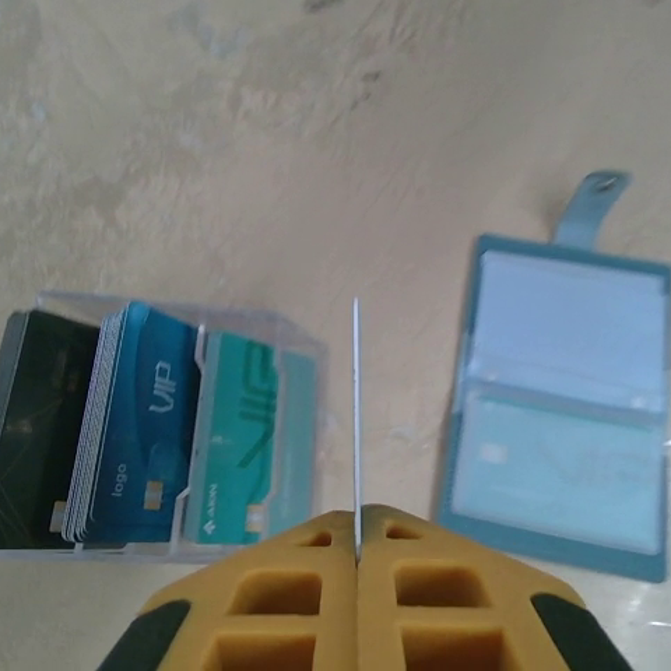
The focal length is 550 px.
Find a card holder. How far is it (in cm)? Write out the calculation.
Location: (559, 301)
Endpoints: (550, 561), (555, 232)
Span in pixels = sqrt((555 - 550)^2 + (561 - 232)^2) = 329 px
Physical span ≈ 16.9 cm
Distance = focal length * physical span / span in pixels = 550 * 16.9 / 329 = 28.3 cm
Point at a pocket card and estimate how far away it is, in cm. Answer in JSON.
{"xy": [545, 469], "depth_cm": 25.4}
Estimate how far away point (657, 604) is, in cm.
24.0
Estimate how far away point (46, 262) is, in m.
0.300
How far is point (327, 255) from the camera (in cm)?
30.0
